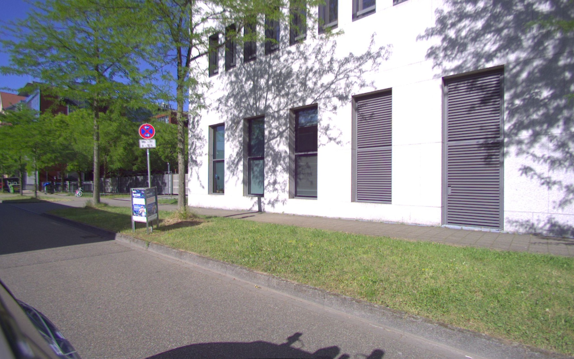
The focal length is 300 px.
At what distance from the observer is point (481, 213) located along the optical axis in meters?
8.40

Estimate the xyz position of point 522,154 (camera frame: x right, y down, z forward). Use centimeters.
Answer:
(610, -59, 758)

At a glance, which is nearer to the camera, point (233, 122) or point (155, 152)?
point (233, 122)

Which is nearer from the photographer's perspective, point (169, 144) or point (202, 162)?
point (202, 162)

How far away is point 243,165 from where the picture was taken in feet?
48.7

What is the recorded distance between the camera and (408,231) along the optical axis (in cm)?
791

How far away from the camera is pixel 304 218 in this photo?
11474mm

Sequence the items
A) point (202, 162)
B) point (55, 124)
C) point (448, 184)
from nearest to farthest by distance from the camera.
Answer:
point (448, 184) → point (202, 162) → point (55, 124)

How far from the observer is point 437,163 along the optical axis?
8908mm

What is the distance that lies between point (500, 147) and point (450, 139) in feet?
4.06

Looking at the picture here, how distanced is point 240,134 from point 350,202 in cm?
682

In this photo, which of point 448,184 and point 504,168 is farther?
point 448,184

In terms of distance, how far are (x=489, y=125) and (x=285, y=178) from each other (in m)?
7.42

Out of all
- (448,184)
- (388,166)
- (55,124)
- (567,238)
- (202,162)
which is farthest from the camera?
(55,124)

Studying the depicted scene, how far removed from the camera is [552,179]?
23.7 feet

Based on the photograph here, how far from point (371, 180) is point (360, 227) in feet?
7.63

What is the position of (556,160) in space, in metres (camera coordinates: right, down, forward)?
(6.59, -0.41, 7.17)

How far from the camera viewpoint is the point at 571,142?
7014mm

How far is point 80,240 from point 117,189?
37.0 meters

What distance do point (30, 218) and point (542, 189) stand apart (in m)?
19.9

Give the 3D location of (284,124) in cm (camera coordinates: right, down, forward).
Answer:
(9, -226, 1295)

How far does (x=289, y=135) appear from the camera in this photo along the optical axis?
12913 millimetres

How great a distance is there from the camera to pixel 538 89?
7433 millimetres
